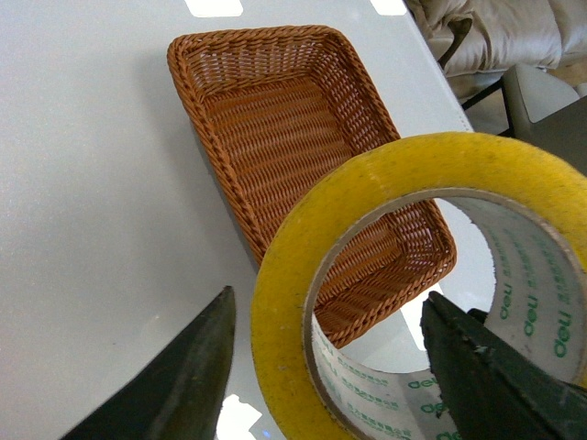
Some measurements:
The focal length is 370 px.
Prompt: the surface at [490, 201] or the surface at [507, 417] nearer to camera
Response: surface at [507, 417]

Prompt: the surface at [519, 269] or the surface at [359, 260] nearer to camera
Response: surface at [519, 269]

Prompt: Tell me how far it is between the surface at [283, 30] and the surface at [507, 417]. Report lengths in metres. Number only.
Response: 0.449

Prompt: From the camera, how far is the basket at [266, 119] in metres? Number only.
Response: 0.444

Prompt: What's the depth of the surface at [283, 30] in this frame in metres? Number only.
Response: 0.427

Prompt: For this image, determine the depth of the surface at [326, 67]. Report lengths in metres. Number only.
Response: 0.485

